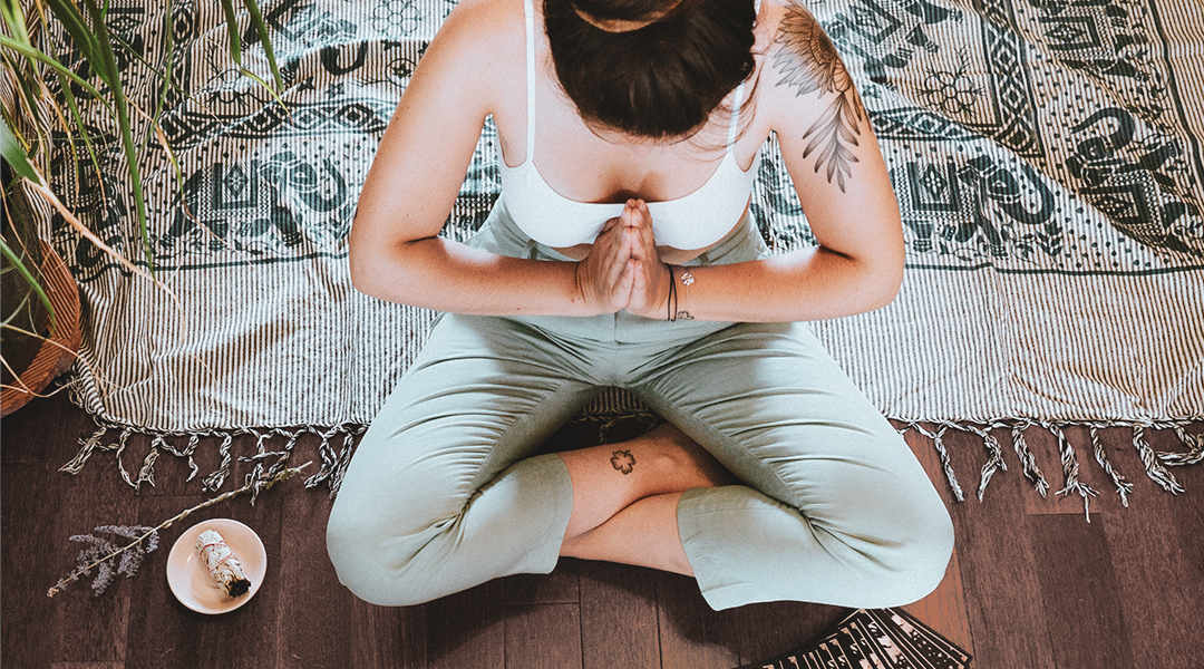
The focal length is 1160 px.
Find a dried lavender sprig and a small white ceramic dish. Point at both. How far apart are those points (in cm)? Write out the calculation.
Dried lavender sprig: pixel (164, 525), depth ≈ 138.1 cm
Small white ceramic dish: pixel (197, 573), depth ≈ 136.0 cm
Gap across the image ≈ 7.1 cm
Depth gap = 138.1 − 136.0 = 2.1 cm
Distance = √(gap across the image² + depth gap²) = √(7.1² + 2.1²) = 7.4 cm
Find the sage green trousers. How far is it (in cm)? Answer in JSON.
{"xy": [692, 378], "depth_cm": 129.3}
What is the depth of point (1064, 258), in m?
1.521
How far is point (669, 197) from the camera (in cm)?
116.5
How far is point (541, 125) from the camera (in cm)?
111.5
